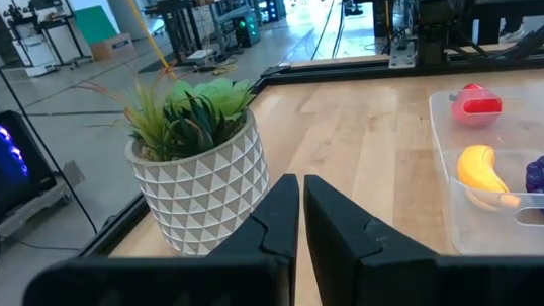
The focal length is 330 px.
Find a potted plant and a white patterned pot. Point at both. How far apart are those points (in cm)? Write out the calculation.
Potted plant: at (194, 148), depth ≈ 29.4 cm
White patterned pot: at (203, 190), depth ≈ 29.7 cm
Gap across the image ≈ 3.9 cm
Depth gap = 29.7 − 29.4 = 0.3 cm
Distance = √(gap across the image² + depth gap²) = √(3.9² + 0.3²) = 3.9 cm
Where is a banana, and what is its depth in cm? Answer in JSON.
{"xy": [475, 166], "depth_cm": 34.1}
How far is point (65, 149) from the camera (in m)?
2.757
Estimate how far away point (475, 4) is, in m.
0.927
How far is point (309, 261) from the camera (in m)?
0.321
